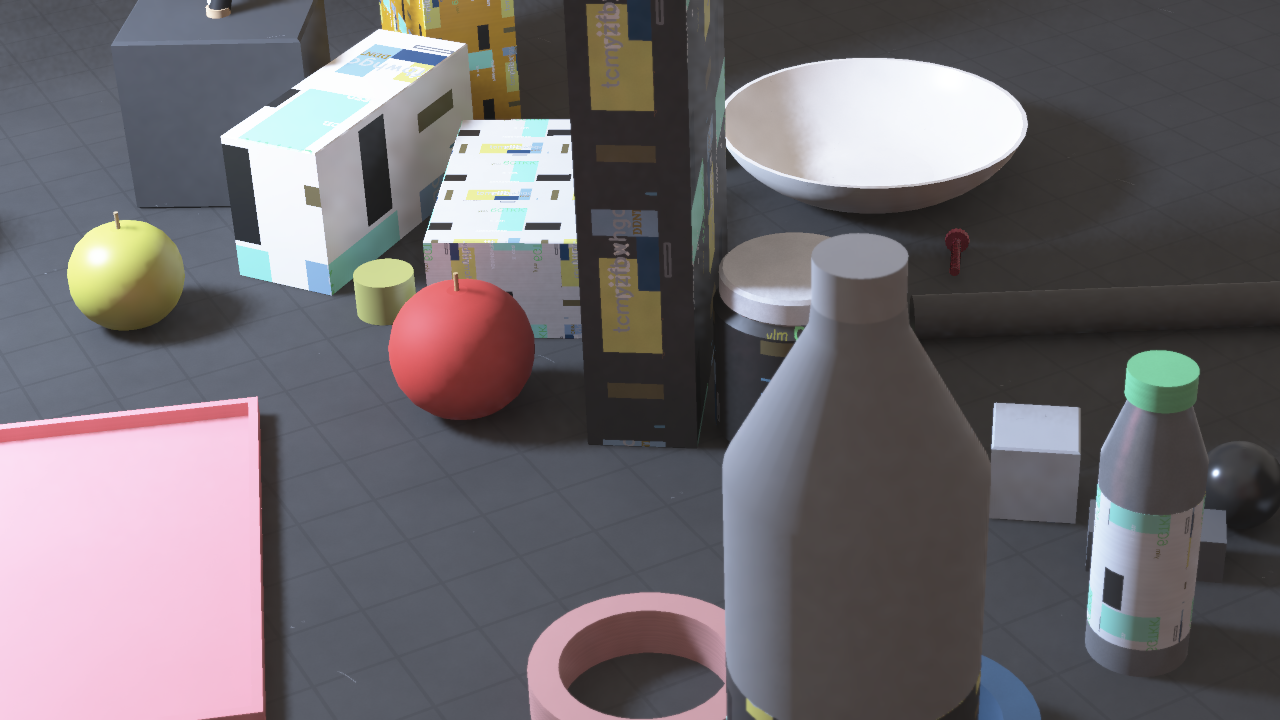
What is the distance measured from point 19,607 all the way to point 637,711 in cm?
30.6

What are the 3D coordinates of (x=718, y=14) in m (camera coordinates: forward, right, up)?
(1.229, 0.043, 0.187)

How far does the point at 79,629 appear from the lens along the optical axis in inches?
41.84

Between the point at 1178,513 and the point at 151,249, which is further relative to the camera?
the point at 151,249

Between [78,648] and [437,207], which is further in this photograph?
[437,207]

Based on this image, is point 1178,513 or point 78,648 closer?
point 1178,513

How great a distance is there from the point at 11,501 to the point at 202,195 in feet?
1.098

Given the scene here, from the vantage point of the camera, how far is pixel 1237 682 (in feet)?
3.298

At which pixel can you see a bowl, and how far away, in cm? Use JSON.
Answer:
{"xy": [873, 133], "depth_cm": 149.1}

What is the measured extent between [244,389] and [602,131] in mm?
283

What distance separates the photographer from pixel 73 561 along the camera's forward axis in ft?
3.642

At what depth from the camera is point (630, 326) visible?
3.770ft

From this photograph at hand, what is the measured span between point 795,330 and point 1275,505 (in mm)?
246

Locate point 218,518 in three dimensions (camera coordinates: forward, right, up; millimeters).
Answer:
(1138, -212, -80)

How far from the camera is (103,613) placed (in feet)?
3.520

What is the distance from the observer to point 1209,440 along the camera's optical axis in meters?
1.173

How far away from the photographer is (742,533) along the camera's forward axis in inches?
28.83

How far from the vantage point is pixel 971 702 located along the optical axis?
768 millimetres
